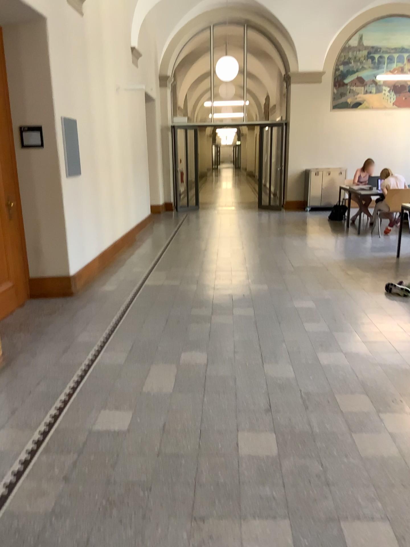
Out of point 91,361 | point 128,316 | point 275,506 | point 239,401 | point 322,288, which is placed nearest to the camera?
point 275,506

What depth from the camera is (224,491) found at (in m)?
2.02

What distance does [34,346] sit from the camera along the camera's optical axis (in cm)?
360

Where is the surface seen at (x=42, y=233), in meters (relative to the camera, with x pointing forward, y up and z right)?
(4.67, 0.35, -1.66)

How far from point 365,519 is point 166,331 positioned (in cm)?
229

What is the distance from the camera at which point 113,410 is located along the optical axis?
267cm

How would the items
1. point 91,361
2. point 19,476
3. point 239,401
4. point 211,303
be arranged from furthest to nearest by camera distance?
point 211,303 > point 91,361 > point 239,401 > point 19,476

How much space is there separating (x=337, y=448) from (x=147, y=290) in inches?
118

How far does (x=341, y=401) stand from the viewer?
272 centimetres

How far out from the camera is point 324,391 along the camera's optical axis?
2850 millimetres

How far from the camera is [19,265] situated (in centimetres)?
449

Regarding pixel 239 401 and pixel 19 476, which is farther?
pixel 239 401

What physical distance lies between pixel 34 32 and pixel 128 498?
13.3 feet

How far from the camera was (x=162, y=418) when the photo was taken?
8.48ft

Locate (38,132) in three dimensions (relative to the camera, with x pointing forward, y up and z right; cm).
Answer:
(445, 132, -162)

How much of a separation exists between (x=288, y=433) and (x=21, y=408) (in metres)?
1.57

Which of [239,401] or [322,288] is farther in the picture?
[322,288]

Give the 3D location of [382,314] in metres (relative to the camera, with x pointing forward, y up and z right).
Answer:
(4.15, -0.43, 1.63)

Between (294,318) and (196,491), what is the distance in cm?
229

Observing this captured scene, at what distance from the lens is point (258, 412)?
2.63m

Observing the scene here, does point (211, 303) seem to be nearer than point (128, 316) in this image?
No

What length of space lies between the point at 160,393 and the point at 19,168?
287cm

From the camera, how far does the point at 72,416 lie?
261 cm
